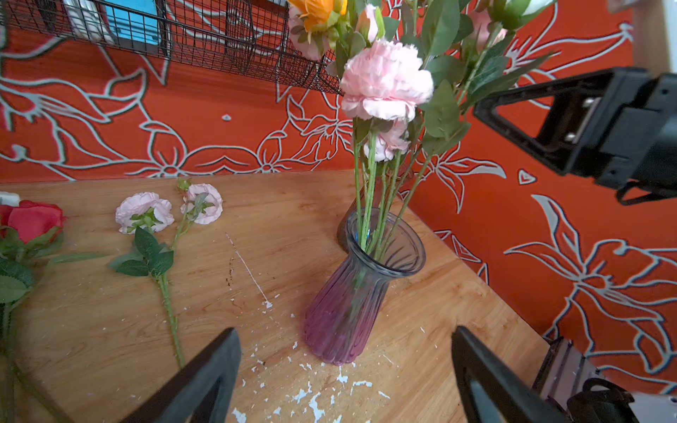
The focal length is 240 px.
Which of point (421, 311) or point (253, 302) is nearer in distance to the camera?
point (253, 302)

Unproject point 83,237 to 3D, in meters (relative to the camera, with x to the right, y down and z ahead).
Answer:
(-0.417, 0.050, 0.380)

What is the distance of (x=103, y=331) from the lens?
302 millimetres

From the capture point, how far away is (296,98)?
63.5 centimetres

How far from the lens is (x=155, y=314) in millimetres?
336

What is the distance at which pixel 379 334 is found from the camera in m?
0.430

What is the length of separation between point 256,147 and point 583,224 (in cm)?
82.0

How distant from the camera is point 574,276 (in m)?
0.567

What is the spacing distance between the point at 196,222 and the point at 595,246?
2.841 feet

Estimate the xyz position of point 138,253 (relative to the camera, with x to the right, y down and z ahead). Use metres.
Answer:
(-0.329, 0.073, 0.382)

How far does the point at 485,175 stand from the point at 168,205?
78.7 centimetres

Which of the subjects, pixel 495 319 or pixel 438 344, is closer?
pixel 438 344

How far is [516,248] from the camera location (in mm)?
653

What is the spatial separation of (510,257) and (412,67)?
26.98 inches

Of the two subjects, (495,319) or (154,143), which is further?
(495,319)

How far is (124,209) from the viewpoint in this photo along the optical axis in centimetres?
38.8

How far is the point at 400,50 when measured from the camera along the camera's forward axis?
0.177 metres
